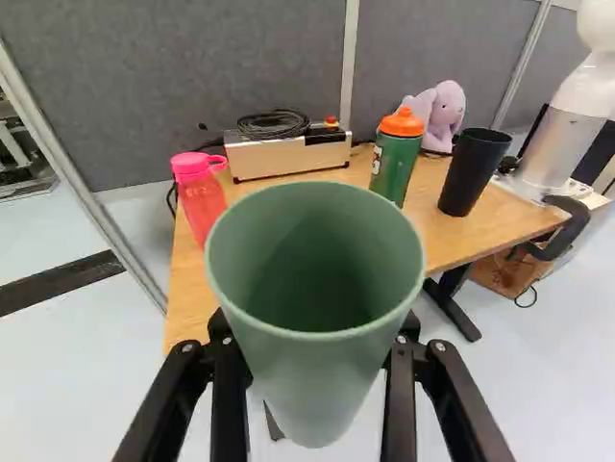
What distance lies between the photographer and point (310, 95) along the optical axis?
2.501 ft

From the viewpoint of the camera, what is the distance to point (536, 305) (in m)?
1.19

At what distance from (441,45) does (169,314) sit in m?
1.16

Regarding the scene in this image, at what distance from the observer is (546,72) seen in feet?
3.51

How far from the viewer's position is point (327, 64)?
0.72 meters

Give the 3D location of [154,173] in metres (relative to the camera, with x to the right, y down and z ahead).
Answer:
(-0.518, -0.215, 0.725)

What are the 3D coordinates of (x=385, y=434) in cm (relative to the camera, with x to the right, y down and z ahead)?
(2.5, 7.1, 8.3)

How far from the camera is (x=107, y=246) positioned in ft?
4.83

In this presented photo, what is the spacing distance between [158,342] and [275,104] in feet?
3.62

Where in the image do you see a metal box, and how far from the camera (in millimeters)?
(288,157), 647 millimeters

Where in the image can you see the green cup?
(322, 361)

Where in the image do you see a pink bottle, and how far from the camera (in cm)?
[200,204], 35.6 cm

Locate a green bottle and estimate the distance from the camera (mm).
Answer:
(392, 170), 402 mm

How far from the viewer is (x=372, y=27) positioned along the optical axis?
2.305 ft

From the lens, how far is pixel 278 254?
129mm

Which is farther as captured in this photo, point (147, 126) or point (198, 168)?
point (147, 126)

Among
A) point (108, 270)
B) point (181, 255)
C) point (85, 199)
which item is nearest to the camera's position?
point (181, 255)

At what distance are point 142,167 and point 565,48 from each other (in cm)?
189.3

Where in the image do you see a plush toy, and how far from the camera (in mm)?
(444, 115), 710 mm

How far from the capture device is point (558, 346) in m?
1.03

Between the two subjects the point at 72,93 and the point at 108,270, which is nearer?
the point at 72,93

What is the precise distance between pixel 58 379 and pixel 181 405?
1357 mm

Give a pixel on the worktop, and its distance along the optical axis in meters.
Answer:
[194, 289], 0.368 meters
